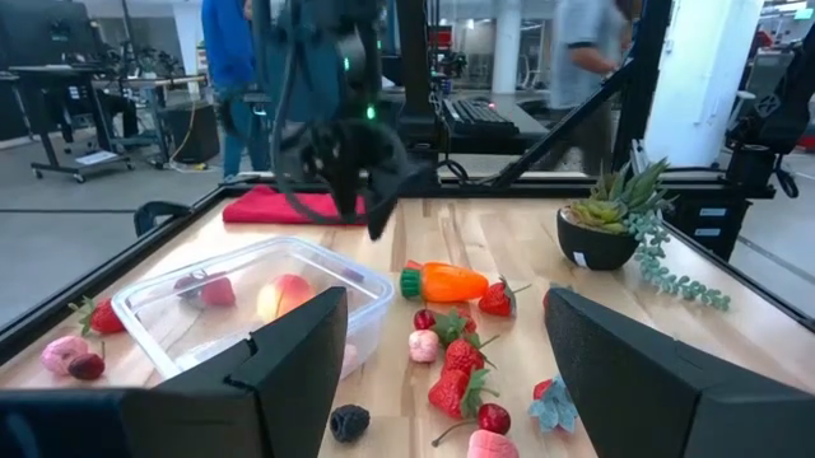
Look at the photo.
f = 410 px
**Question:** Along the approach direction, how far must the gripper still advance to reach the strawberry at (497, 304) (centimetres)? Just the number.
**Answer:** 27

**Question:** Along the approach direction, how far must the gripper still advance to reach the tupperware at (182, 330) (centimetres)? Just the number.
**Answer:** 22

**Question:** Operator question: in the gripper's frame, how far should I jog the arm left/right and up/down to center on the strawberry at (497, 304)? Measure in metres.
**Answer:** right: 0.08, then down: 0.15

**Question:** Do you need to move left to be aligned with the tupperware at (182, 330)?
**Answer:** Yep.

